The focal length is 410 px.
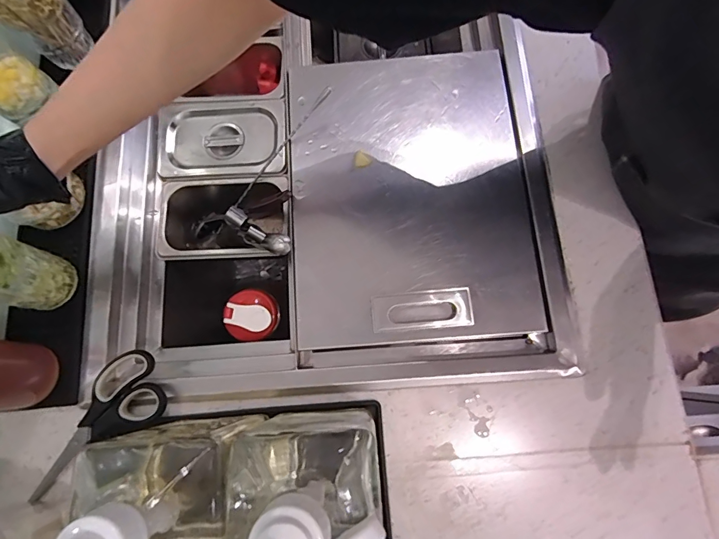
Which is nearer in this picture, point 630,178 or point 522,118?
point 630,178

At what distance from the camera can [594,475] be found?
1.299 feet

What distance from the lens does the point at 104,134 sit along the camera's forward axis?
0.32m

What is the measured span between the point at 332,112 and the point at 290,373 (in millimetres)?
311

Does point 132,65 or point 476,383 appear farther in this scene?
point 476,383

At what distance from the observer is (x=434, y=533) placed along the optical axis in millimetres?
391

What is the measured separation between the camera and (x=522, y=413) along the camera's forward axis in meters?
0.41

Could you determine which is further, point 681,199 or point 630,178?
point 630,178

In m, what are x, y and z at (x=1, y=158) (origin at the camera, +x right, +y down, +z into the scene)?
(-0.256, -0.079, 0.292)

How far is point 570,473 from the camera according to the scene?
39.9 cm

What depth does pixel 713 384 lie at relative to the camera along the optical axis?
1100mm

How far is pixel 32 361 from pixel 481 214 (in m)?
0.50

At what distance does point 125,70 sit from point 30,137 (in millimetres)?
84

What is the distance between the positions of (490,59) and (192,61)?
1.205ft

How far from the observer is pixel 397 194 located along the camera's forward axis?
0.47 m

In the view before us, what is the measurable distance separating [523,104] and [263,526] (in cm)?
50.3

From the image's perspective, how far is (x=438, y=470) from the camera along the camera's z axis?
40.5cm

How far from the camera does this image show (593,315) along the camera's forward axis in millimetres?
433

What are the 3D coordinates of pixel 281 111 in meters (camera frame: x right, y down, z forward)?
(-0.100, -0.204, 0.526)

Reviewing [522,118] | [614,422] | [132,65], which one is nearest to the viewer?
[132,65]

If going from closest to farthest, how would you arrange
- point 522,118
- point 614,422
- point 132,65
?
point 132,65, point 614,422, point 522,118

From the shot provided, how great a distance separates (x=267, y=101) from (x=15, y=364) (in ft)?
1.32

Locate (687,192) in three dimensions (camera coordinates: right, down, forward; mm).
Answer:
(285, -67, 354)
